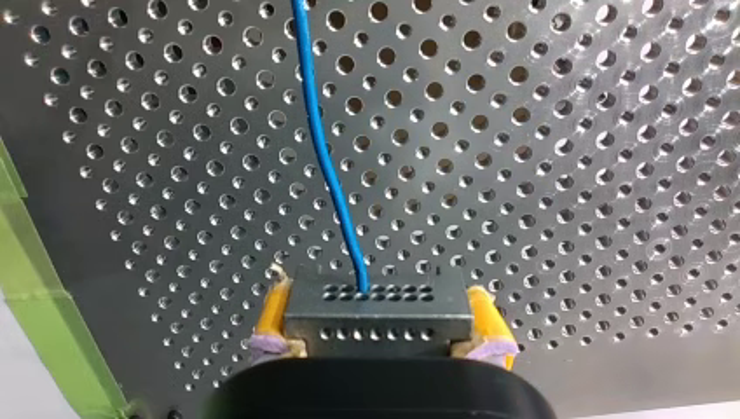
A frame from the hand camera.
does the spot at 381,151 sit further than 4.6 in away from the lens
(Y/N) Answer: Y
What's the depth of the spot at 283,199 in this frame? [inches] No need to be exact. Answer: 11 in
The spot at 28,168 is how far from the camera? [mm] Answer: 286 mm
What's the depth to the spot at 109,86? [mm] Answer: 262 mm
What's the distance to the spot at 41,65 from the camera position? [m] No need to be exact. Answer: 0.26 m
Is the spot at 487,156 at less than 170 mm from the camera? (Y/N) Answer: N
